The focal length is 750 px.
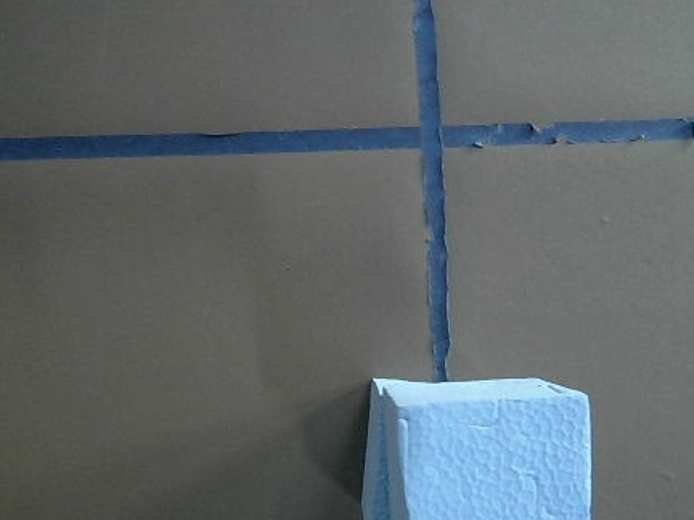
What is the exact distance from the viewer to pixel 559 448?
9.01 inches

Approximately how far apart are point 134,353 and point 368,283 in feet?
0.36

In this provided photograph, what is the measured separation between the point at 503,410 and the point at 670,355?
0.523 feet

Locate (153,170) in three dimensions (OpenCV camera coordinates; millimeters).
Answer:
(-87, -40, 344)

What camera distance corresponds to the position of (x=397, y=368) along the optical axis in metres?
0.34

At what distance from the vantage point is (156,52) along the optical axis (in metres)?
0.35

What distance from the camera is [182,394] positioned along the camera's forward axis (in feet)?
1.12

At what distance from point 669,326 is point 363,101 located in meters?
0.18

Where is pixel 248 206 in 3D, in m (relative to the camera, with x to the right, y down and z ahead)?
(-0.045, -0.024, 0.345)

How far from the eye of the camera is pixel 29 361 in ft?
1.12

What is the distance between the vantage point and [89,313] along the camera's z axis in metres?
0.34

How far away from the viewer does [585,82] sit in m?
0.35

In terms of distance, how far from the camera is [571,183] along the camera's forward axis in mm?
349

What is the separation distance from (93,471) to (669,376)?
0.27 m

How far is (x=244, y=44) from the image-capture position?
1.139 ft

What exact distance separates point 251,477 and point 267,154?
148 mm

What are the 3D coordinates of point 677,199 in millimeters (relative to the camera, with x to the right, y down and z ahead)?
(157, -29, 350)

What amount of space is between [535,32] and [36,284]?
25.5 centimetres
